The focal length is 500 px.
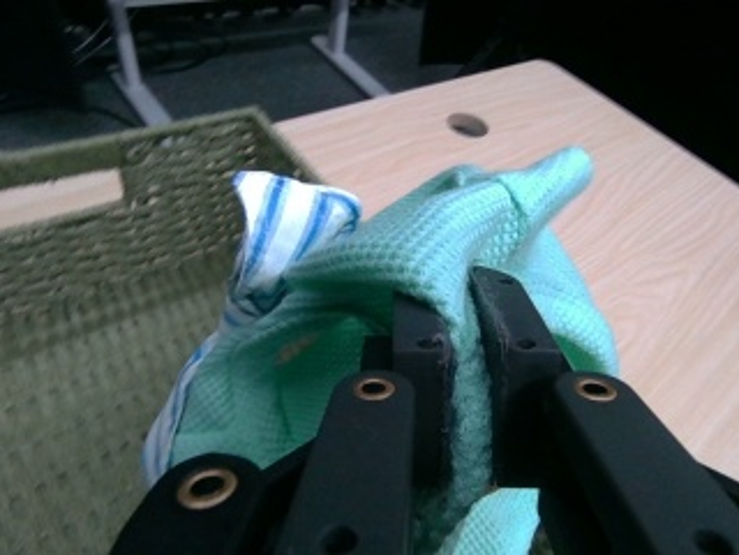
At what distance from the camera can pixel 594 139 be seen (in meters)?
0.60

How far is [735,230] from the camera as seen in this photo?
52.3cm

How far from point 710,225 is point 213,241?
1.677ft

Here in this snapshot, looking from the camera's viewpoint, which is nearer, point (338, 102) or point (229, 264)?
point (229, 264)

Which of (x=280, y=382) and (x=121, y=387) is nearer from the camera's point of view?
(x=280, y=382)

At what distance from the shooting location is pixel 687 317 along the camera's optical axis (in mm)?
423

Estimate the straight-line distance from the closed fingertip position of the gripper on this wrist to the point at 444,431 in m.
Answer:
0.04

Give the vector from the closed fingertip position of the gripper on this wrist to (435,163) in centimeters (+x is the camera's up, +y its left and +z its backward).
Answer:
(12.5, -5.0, -40.2)

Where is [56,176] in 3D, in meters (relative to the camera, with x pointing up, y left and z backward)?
(0.054, 0.168, -0.281)

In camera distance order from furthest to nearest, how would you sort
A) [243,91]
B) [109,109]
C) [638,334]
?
[243,91] > [109,109] > [638,334]

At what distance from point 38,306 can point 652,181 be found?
23.70 inches

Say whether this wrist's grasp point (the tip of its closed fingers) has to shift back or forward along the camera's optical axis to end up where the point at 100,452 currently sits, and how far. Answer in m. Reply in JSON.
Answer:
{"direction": "forward", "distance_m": 0.176}

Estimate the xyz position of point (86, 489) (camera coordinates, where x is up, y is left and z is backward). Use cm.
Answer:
(-11.2, 14.9, -27.4)

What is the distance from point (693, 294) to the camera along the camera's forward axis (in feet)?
1.46

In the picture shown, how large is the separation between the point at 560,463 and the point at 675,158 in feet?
2.18

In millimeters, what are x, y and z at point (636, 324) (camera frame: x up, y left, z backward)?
(-40, -227, -409)

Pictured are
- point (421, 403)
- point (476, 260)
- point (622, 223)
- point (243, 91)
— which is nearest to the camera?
point (421, 403)

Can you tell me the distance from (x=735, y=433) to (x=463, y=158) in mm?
346

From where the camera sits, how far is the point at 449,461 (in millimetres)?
83

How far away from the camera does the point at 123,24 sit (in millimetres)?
1441

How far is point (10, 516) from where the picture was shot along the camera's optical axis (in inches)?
10.31

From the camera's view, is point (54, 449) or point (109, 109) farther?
point (109, 109)

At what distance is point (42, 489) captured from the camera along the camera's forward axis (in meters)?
0.27

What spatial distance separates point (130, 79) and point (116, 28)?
0.14 metres

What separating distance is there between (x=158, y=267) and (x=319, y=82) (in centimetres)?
164.5

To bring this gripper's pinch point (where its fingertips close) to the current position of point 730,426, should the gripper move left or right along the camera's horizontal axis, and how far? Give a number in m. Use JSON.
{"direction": "right", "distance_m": 0.255}

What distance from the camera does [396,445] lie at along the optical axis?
60 mm
